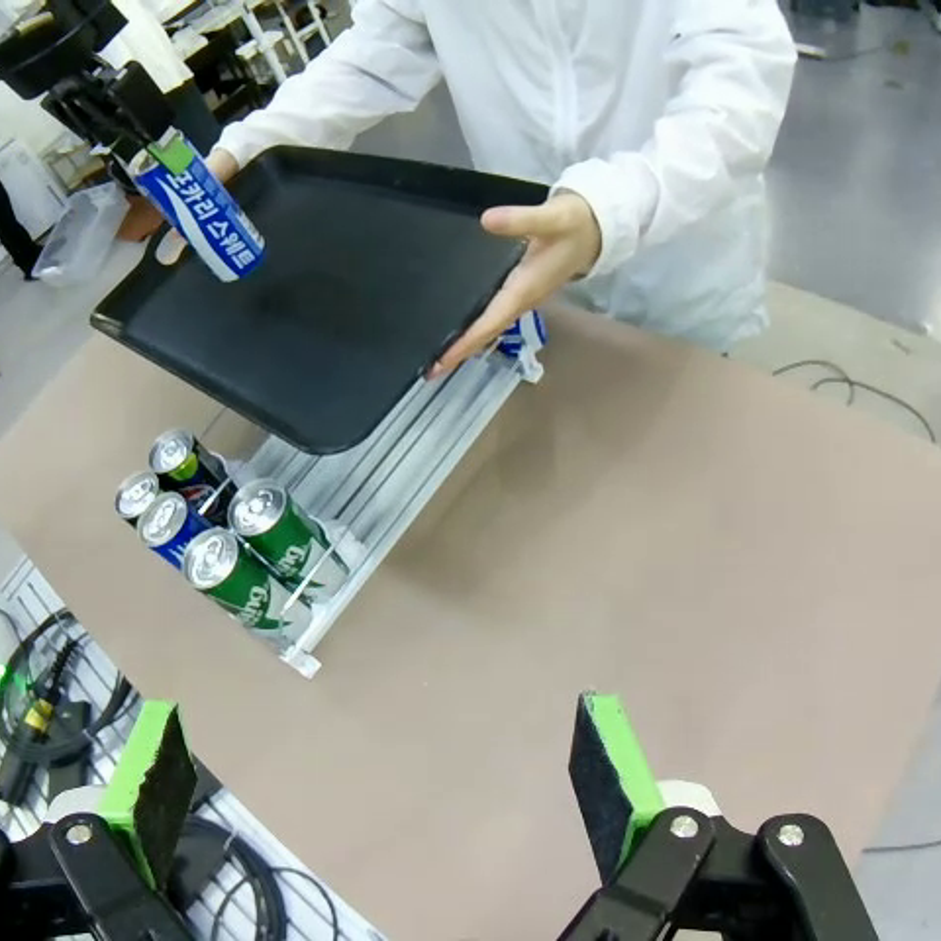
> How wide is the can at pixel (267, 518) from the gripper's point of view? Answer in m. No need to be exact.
About 0.05 m across.
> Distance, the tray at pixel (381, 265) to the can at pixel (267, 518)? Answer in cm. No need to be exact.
Roughly 24 cm.
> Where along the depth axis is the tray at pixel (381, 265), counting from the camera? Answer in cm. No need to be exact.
Approximately 59 cm.
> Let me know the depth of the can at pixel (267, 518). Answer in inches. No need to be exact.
The can at pixel (267, 518) sits about 21 in away.
